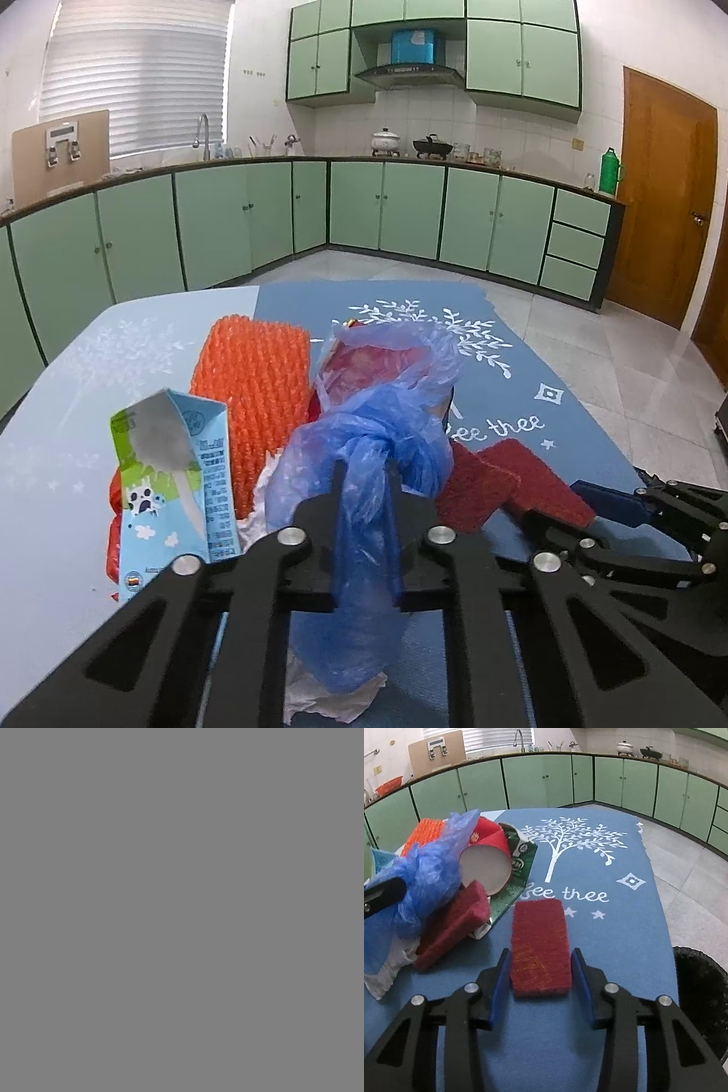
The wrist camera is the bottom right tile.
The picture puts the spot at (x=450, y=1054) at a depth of 40 millimeters.
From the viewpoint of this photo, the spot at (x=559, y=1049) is 88 millimeters away.
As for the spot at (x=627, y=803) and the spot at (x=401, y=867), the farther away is the spot at (x=627, y=803).
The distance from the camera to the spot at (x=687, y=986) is 348 millimeters.
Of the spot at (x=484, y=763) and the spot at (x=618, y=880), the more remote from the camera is the spot at (x=484, y=763).
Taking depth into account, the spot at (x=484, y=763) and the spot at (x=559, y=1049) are 1841 millimeters apart.
